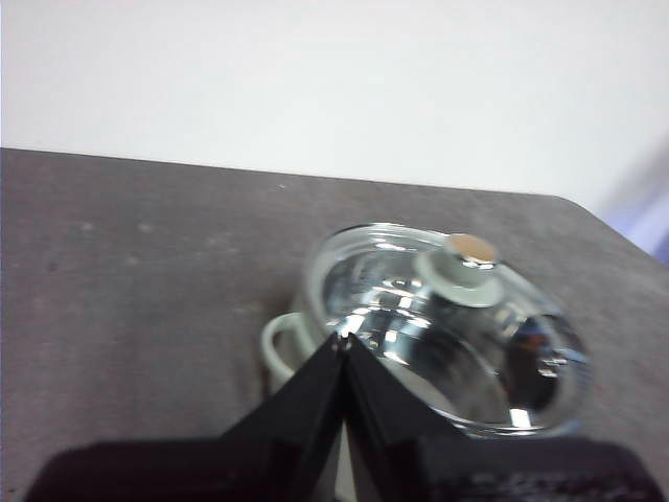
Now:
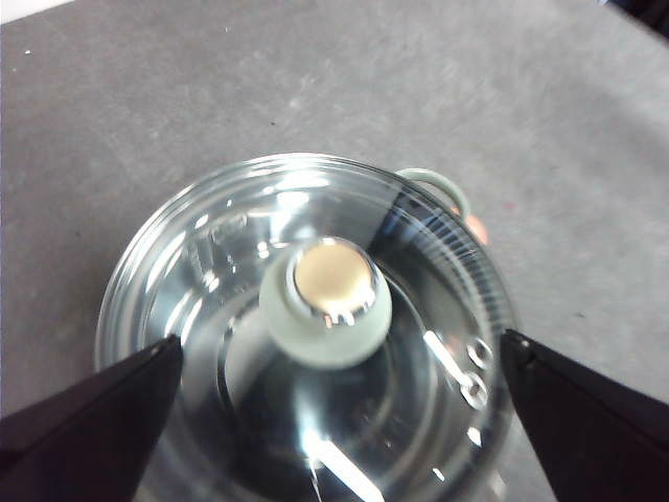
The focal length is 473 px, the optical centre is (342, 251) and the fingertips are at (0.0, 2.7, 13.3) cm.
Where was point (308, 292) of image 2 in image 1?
[459, 250]
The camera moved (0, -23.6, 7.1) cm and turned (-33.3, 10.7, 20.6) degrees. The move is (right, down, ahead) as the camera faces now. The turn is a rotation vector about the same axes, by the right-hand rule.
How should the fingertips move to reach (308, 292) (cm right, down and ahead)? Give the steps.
Match in image 1: (459, 250)
Lens distortion: small
Without the rotation = (459, 250) rotated by (33.3, -10.7, -20.6) degrees = (317, -86)
Disparity in y = -86 - 292 = -378 px
Pixels from centre = -86 - 251 = -337 px
Depth = (focal length * move down - pixels from centre * move ahead) / disparity = (473 * (-23.6) - (-337) * 7.1) / (-378) = (-11162.8 - (-2392.7)) / (-378) = -8770.1 / (-378) = 23.2 cm
Right of the camera = (x - centre x) * depth / focal length = (308 - 342) * 23.2 / 473 = -1.7 cm
Down from the camera = (y - centre y) * depth / focal length = (292 - 251) * 23.2 / 473 = 2.0 cm
From the fingertips = (right, down, depth) - fingertips = (-1.7, 2.0, 23.2) - (0.0, 2.7, 13.3) = (-1.7, -0.7, 9.9) cm
Between the fingers? no
